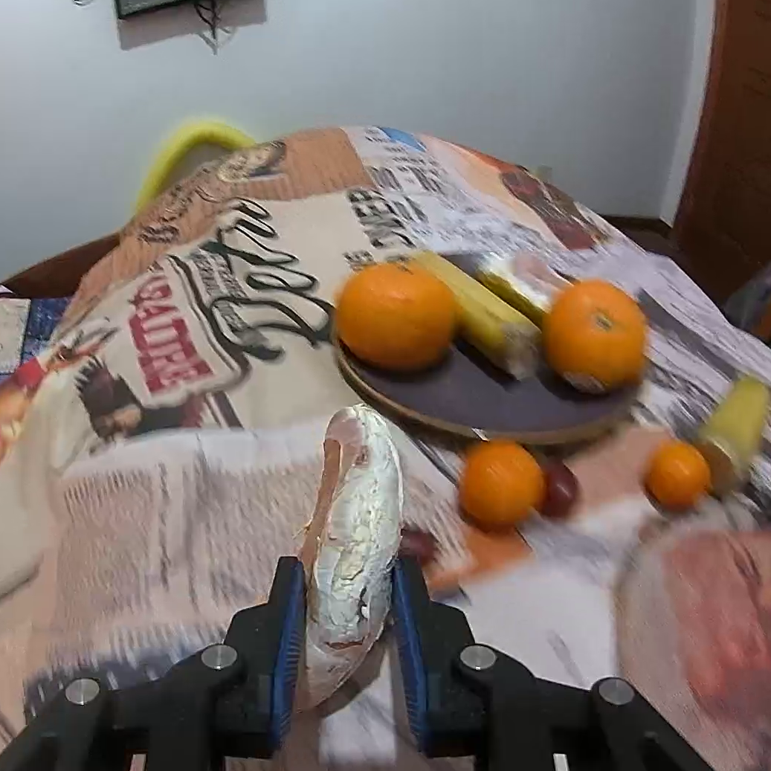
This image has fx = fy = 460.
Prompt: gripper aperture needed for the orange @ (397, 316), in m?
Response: 0.062

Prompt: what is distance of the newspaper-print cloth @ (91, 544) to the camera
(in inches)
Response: 7.1

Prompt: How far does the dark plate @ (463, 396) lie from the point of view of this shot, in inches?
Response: 9.4

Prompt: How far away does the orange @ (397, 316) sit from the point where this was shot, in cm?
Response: 21.9

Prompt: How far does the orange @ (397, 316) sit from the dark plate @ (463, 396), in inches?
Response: 2.2

